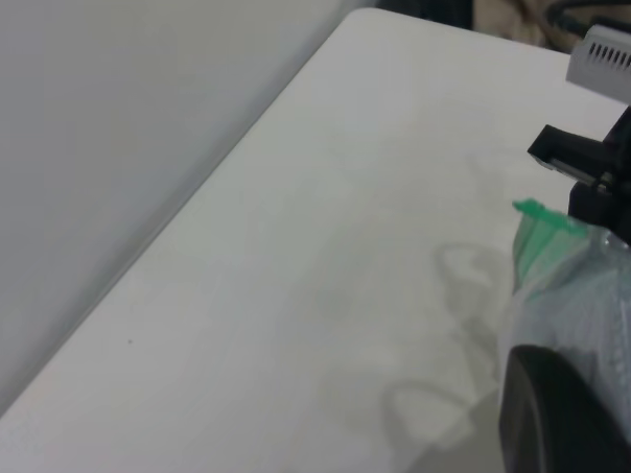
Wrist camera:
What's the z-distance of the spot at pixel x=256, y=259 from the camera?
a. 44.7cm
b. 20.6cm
a
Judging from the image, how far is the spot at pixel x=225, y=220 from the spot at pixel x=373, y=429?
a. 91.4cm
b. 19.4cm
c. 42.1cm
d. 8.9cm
b
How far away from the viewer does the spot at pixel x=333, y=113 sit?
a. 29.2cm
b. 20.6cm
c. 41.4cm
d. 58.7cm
d
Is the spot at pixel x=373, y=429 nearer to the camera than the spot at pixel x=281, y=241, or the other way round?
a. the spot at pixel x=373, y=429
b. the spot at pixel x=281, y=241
a
